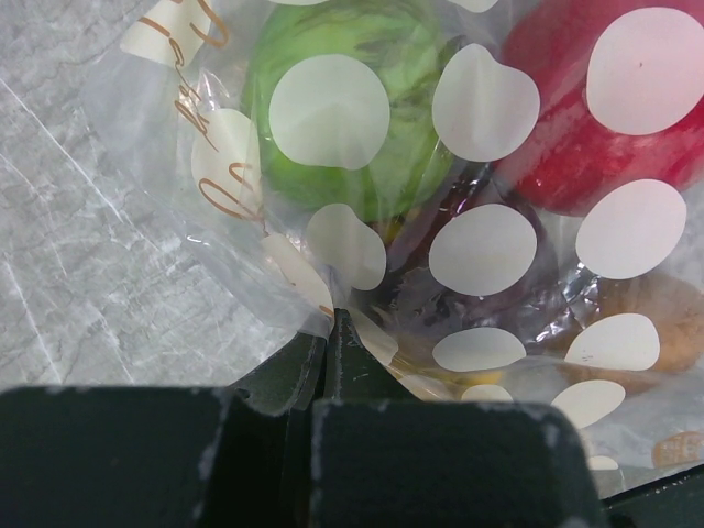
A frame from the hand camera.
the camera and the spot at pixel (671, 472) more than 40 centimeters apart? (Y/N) N
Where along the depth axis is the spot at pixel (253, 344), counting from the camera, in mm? around 222 millimeters
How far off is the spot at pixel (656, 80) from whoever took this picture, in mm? around 105 millimeters
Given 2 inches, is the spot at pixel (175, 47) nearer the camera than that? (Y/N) N
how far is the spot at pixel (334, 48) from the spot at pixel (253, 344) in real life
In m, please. around 0.152 meters
